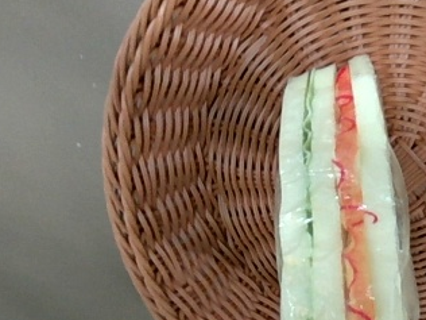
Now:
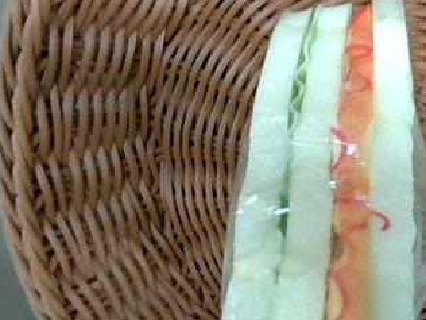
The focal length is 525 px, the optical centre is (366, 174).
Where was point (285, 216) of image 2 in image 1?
[310, 223]
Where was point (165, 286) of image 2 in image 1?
[235, 284]
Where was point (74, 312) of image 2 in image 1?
[178, 309]
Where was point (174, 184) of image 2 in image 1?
[229, 209]
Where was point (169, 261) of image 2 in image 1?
[234, 265]
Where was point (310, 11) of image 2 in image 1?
[307, 74]
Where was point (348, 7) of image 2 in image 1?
[333, 67]
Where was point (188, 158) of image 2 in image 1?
[237, 189]
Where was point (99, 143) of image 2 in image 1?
[174, 189]
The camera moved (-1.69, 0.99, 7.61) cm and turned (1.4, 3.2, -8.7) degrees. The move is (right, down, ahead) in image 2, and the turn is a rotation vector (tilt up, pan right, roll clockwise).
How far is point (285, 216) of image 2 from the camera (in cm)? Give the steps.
Same point in image 1: (310, 223)
Lens distortion: small
Corrected for the turn = (310, 223) rotated by (-1.4, -3.2, 8.7) degrees = (272, 225)
Disparity in x = 272 - 285 = -13 px
Pixels from centre = 272 - 366 = -94 px
Depth = (focal length · move right - pixels from centre · move ahead) / disparity = (525 · (-1.69) - (-94) · 7.61) / (-13) = (-887.25 - (-715.34)) / (-13) = -171.91 / (-13) = 13.2 cm
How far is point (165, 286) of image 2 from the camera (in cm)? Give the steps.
Same point in image 1: (235, 284)
Lens distortion: small
Corrected for the turn = (235, 284) rotated by (-1.4, -3.2, 8.7) degrees = (186, 276)
Disparity in x = 186 - 165 = 21 px
Pixels from centre = 186 - 366 = -180 px
Depth = (focal length · move right - pixels from centre · move ahead) / disparity = (525 · (-1.69) - (-180) · 7.61) / 21 = (-887.25 - (-1369.8)) / 21 = 482.55 / 21 = 23.0 cm
